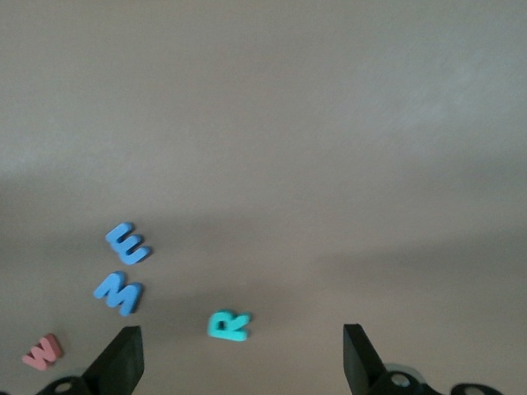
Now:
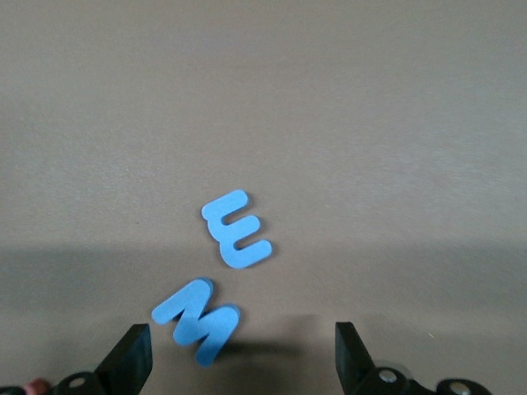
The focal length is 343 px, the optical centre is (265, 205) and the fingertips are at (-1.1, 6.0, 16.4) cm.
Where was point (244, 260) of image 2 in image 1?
[133, 259]
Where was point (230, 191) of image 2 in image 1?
[117, 225]
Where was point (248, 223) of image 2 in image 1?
[132, 239]
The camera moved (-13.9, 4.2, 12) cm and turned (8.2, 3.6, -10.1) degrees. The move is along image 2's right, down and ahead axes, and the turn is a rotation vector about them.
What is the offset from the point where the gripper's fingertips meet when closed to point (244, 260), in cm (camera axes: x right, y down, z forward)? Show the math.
Match in image 1: (133, 259)
Lens distortion: small
Without the rotation = (133, 259) rotated by (-8.2, -3.6, 10.1) degrees = (91, 285)
Disparity in x = 91 - 244 = -153 px
Pixels from centre = 91 - 265 = -174 px
Depth = (focal length * move right - pixels from centre * move ahead) / disparity = (343 * (-13.9) - (-174) * 12) / (-153) = (-4767.7 - (-2088)) / (-153) = -2679.7 / (-153) = 17.5 cm
Right of the camera = (x - centre x) * depth / focal length = (244 - 265) * 17.5 / 343 = -1.1 cm
Down from the camera = (y - centre y) * depth / focal length = (260 - 205) * 17.5 / 343 = 2.8 cm
From the fingertips = (right, down, depth) - fingertips = (-1.1, 2.8, 17.5) - (-1.1, 6.0, 16.4) = (0.0, -3.2, 1.1) cm
Between the fingers? no
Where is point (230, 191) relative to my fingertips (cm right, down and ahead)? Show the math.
Match in image 1: (117, 225)
Lens distortion: small
Without the rotation = (117, 225) rotated by (-8.2, -3.6, 10.1) degrees = (83, 246)
Disparity in x = 83 - 230 = -147 px
Pixels from centre = 83 - 265 = -182 px
Depth = (focal length * move right - pixels from centre * move ahead) / disparity = (343 * (-13.9) - (-182) * 12) / (-147) = (-4767.7 - (-2184)) / (-147) = -2583.7 / (-147) = 17.6 cm
Right of the camera = (x - centre x) * depth / focal length = (230 - 265) * 17.6 / 343 = -1.8 cm
Down from the camera = (y - centre y) * depth / focal length = (191 - 205) * 17.6 / 343 = -0.7 cm
From the fingertips = (right, down, depth) - fingertips = (-1.8, -0.7, 17.6) - (-1.1, 6.0, 16.4) = (-0.7, -6.7, 1.2) cm
Between the fingers? no
